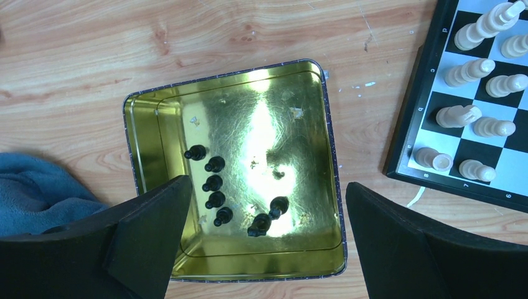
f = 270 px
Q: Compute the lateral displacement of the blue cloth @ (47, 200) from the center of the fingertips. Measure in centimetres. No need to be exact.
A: Left by 24 centimetres.
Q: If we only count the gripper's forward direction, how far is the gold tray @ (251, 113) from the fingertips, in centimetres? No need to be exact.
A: 11 centimetres.
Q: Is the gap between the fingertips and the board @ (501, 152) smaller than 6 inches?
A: No.
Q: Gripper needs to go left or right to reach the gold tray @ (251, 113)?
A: Left.
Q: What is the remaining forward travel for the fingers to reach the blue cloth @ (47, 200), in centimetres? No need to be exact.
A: 6 centimetres.
